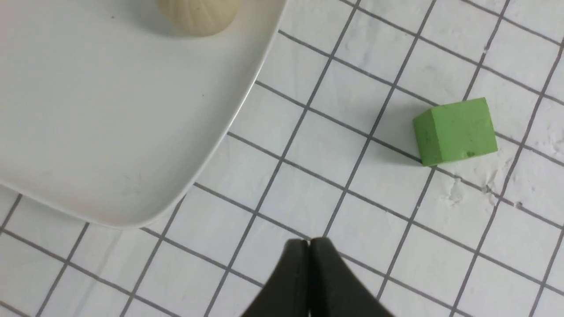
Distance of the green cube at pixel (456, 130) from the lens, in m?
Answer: 0.24 m
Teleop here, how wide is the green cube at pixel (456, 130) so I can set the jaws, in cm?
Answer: 5 cm
